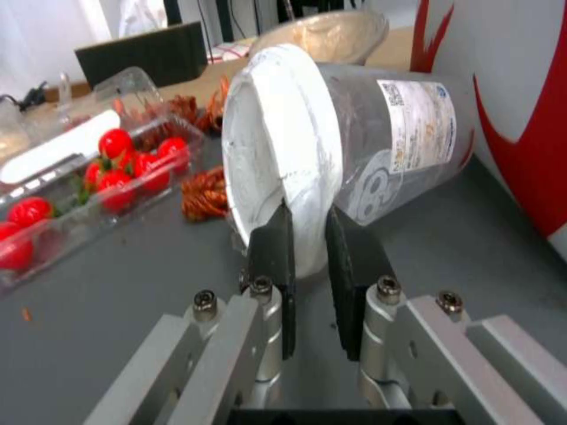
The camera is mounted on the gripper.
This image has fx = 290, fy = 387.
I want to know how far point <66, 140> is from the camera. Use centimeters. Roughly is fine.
approximately 34 cm
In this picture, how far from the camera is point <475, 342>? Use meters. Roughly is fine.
approximately 0.07 m
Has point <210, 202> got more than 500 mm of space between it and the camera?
no
